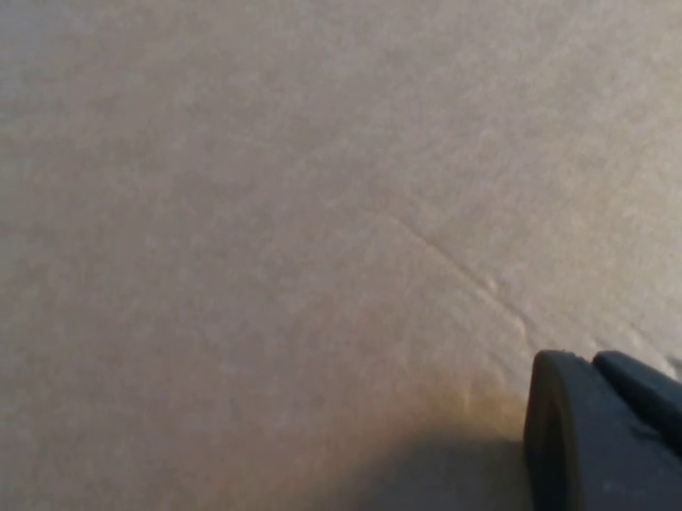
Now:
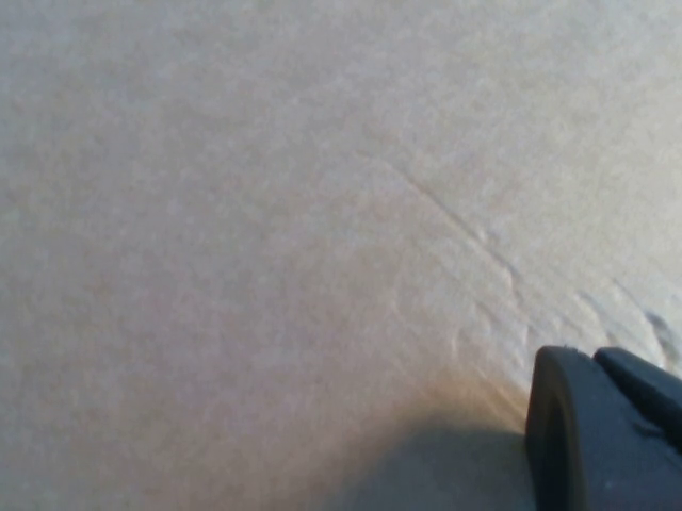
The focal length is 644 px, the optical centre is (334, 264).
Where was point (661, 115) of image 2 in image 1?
[671, 154]
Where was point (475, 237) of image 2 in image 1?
[485, 287]
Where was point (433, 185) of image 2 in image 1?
[440, 238]
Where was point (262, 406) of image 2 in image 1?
[273, 470]
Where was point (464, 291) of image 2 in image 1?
[475, 342]
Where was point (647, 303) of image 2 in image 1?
[667, 347]
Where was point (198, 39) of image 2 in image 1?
[207, 112]
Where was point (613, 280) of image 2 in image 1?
[630, 324]
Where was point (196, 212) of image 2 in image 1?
[206, 278]
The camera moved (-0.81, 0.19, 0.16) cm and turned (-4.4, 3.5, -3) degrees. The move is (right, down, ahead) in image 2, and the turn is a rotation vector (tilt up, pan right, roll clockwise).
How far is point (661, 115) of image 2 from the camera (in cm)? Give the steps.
In image 1: (671, 154)
Lens distortion: small
With the camera's turn undone = (671, 154) rotated by (4.4, -3.5, 3) degrees = (633, 123)
Disparity in x = 633 - 661 = -28 px
Pixels from centre = 633 - 334 = 299 px
Depth = (focal length · move right - pixels from centre · move ahead) / disparity = (644 · (-0.81) - 299 · 0.16) / (-28) = (-521.64 - 47.84) / (-28) = -569.48 / (-28) = 20.3 cm
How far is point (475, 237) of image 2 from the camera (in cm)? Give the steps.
In image 1: (485, 287)
Lens distortion: small
With the camera's turn undone = (485, 287) rotated by (4.4, -3.5, 3) degrees = (444, 244)
Disparity in x = 444 - 475 = -31 px
Pixels from centre = 444 - 334 = 110 px
Depth = (focal length · move right - pixels from centre · move ahead) / disparity = (644 · (-0.81) - 110 · 0.16) / (-31) = (-521.64 - 17.6) / (-31) = -539.24 / (-31) = 17.4 cm
